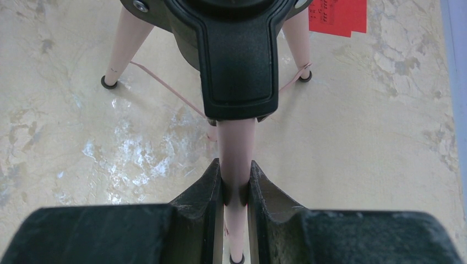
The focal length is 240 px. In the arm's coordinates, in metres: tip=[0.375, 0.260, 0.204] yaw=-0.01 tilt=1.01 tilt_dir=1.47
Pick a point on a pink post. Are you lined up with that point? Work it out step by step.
Pink post: at (235, 131)
Where the gripper would land if lowered vertically: (217, 180)
Offset right in the image ≈ -0.007 m, ignoring height (the point only appears right of the landing spot because of the viewpoint)
Offset up in the image ≈ 0.017 m
Image right, in the arm's axes = (cos(yaw), sin(yaw)) = (cos(-0.01), sin(-0.01)) = (1.000, -0.010)
Image up, in the arm's axes = (-sin(yaw), cos(yaw)) = (0.010, 1.000)
Move = offset right × image right + offset up × image up = -0.007 × (1.000, -0.010) + 0.017 × (0.010, 1.000) = (-0.007, 0.017) m
New position = tip + move = (0.375, 0.260) + (-0.007, 0.017) = (0.368, 0.277) m
Length of the move = √((-0.007)² + 0.017²) = 0.018 m
Lined up (within 0.02 m)? 0.018 < 0.02, so yes
